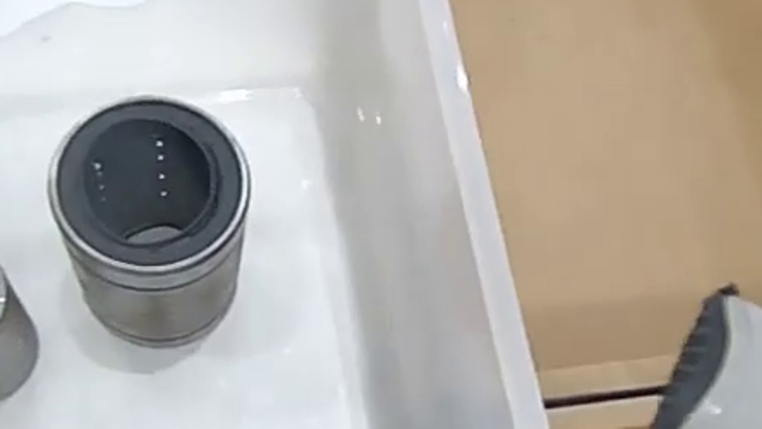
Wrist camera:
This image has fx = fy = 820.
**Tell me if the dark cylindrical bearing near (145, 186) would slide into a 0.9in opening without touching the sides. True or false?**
false

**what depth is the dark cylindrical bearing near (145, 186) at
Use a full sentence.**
Relative to the camera, the dark cylindrical bearing near (145, 186) sits at a depth of 23.4cm.

